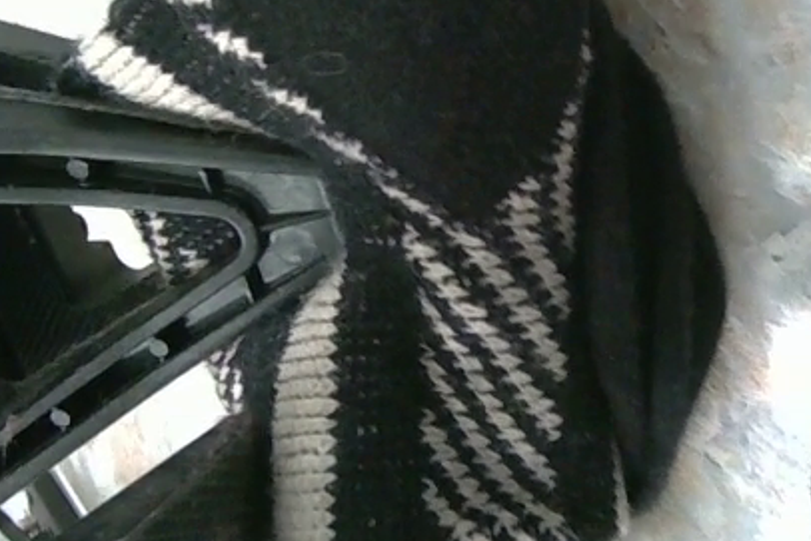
Question: how far is the sock away from the gripper tips
Answer: 0.6 inches

